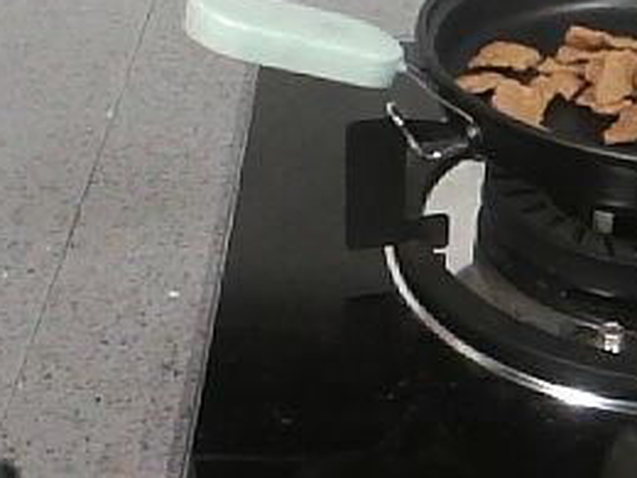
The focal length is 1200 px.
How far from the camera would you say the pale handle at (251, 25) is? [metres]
I'd estimate 0.327 metres.
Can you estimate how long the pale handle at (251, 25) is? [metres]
About 0.063 metres, I think.
